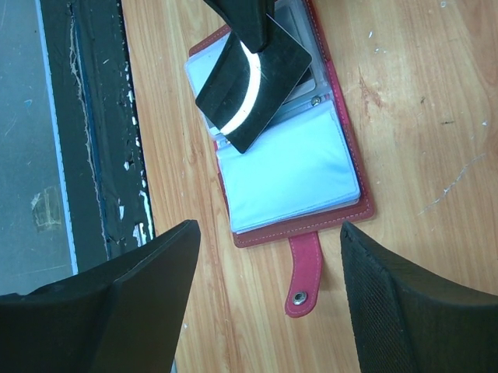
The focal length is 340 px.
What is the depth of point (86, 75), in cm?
33.5
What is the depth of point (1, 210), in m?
0.425
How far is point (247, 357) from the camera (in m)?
0.250
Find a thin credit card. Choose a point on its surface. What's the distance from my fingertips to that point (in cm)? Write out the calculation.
Where the fingertips would meet: pixel (266, 228), depth ≈ 14.9 cm
Thin credit card: pixel (254, 79), depth ≈ 20.9 cm
Forward = object depth − fingertip depth = 20.9 − 14.9 = 6.0 cm
Right of the fingertips ≈ -1.0 cm
Down from the fingertips ≈ -8.5 cm
Distance = √(forward² + right² + down²) = √(6.0² + (-1.0)² + (-8.5)²) = 10.5 cm
